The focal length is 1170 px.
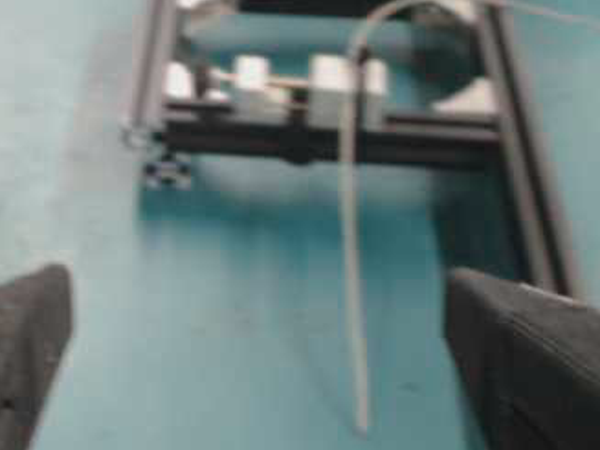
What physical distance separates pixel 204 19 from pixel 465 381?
480mm

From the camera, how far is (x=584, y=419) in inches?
4.66

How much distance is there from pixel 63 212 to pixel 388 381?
16.7 cm

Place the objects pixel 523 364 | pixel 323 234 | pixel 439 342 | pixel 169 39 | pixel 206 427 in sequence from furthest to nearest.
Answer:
pixel 169 39 → pixel 323 234 → pixel 439 342 → pixel 206 427 → pixel 523 364

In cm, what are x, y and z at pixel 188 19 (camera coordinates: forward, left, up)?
(60.9, 5.8, 10.7)

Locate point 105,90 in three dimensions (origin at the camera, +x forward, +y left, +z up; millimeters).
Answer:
(593, 99, 69)

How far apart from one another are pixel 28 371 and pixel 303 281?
1.168 feet

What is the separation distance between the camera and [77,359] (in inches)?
17.90

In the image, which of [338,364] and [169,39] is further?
[169,39]

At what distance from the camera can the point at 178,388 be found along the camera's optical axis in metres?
0.447

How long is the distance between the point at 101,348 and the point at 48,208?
90 mm

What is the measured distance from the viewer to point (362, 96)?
0.522 metres

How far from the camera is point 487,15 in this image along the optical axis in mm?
618

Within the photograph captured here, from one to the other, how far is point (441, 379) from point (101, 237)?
160 millimetres

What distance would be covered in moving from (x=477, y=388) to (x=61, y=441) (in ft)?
0.977

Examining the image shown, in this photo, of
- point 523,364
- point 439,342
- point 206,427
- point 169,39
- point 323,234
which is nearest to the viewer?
point 523,364

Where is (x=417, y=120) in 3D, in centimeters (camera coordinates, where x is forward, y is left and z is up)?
(53.7, -5.3, 4.8)

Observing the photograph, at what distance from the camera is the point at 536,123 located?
0.538 metres

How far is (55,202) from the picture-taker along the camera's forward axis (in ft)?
1.719

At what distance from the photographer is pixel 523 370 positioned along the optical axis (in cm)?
13.6

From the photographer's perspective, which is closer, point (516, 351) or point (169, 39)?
point (516, 351)

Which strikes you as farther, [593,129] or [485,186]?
[593,129]

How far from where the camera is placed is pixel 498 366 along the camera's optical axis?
14.5 cm
